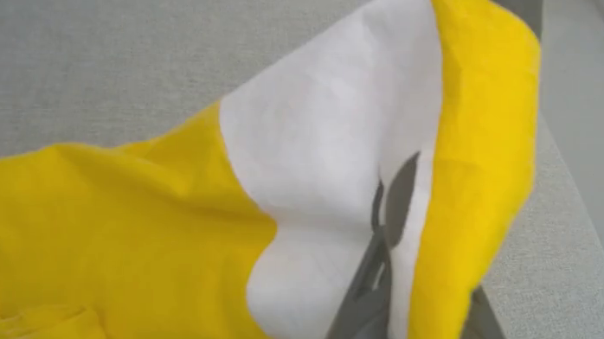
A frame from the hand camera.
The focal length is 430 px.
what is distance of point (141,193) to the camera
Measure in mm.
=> 164 mm
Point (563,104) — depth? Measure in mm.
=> 922 mm
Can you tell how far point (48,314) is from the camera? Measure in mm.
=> 169 mm
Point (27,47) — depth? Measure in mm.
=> 256 mm
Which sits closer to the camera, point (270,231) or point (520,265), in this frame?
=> Point (270,231)
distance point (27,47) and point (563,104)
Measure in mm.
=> 1015 mm
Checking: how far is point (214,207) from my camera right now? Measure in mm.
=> 147 mm
